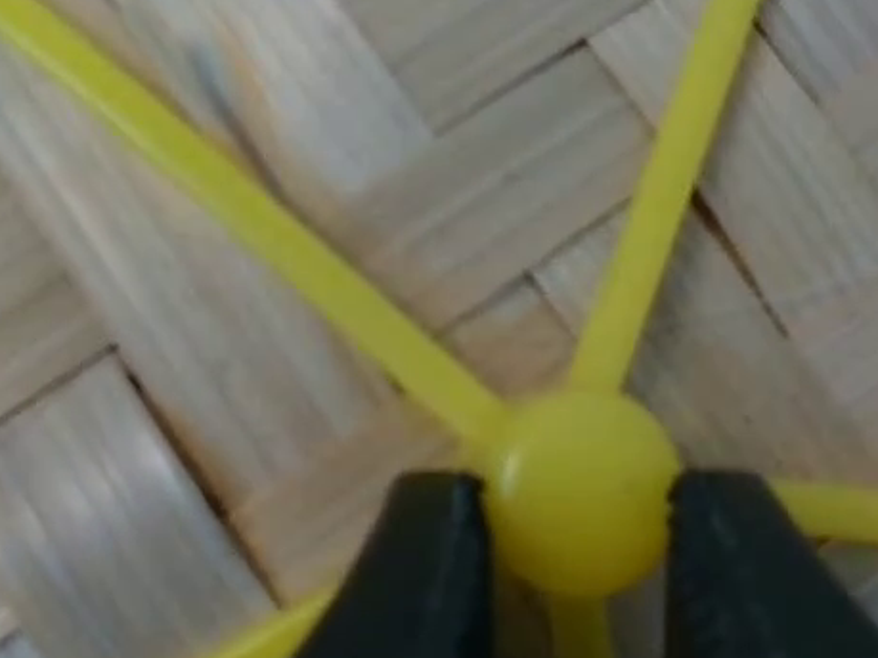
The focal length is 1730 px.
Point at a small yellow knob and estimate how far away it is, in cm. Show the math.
Position in the image: (578, 461)
Edges: (581, 393), (581, 595)
Size in the image = 595 − 393 = 202 px
Real size ≈ 1.4 cm
Depth = focal length × real size / size in the image = 1730 × 1.4 / 202 = 12.0 cm
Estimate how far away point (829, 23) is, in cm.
14.3
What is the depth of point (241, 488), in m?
0.12
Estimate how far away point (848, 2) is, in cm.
14.4
